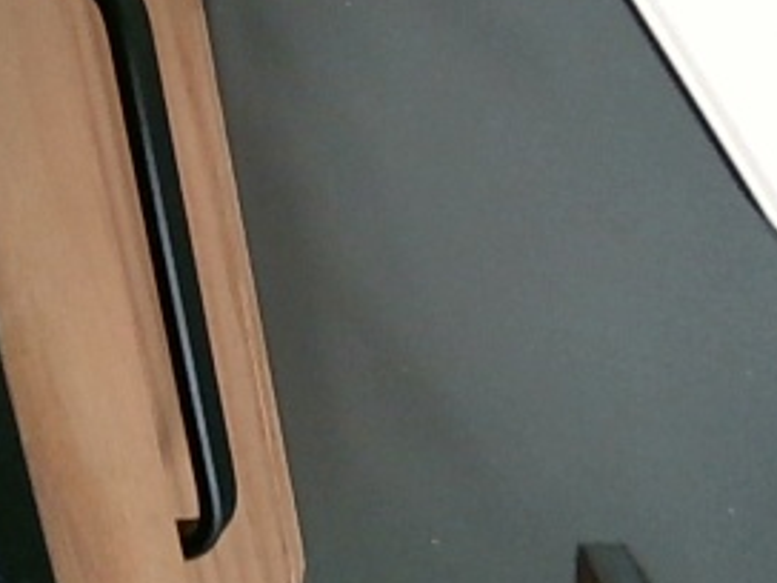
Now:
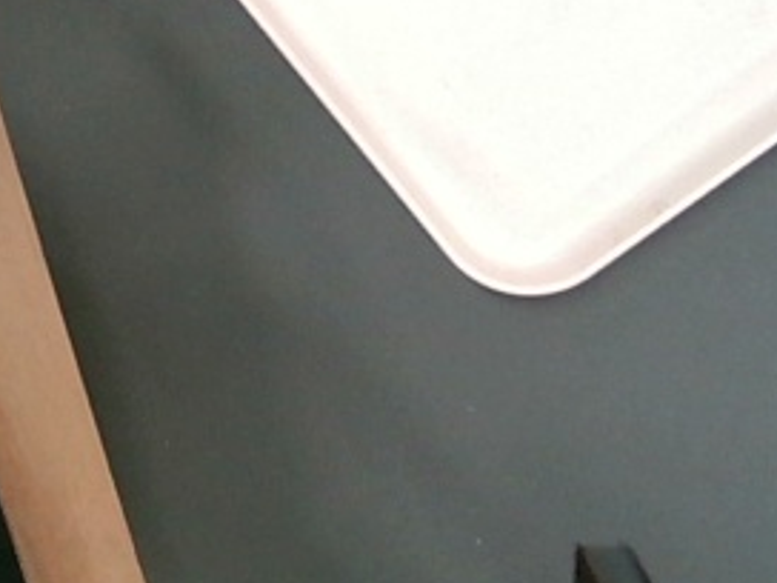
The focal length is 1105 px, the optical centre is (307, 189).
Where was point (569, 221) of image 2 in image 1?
out of view
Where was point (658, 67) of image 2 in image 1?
out of view
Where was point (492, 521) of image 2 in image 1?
[752, 492]
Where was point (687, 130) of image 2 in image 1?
out of view
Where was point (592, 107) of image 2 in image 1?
out of view
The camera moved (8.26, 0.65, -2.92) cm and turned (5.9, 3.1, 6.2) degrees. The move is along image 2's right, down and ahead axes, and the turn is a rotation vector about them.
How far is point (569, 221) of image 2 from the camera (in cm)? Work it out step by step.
Match in image 1: out of view, so can't triangulate
Depth ≈ 39.3 cm
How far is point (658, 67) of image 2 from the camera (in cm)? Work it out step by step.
Match in image 1: out of view, so can't triangulate
Depth ≈ 37.6 cm
